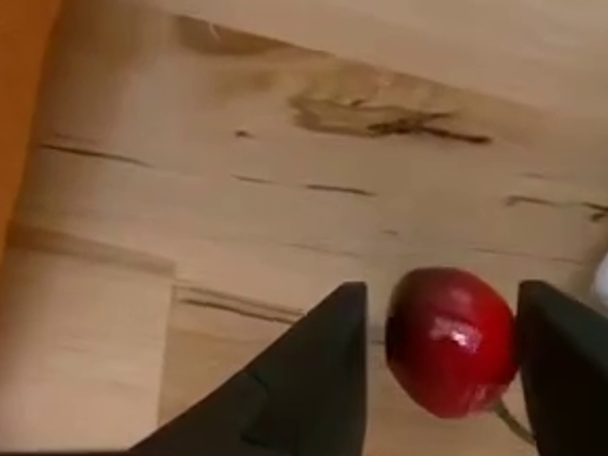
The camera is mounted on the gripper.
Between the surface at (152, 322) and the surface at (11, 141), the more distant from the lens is the surface at (152, 322).
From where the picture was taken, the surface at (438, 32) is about 9.7 centimeters away.
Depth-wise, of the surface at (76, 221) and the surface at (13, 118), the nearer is the surface at (13, 118).
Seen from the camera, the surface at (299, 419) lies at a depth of 6.5 centimeters.
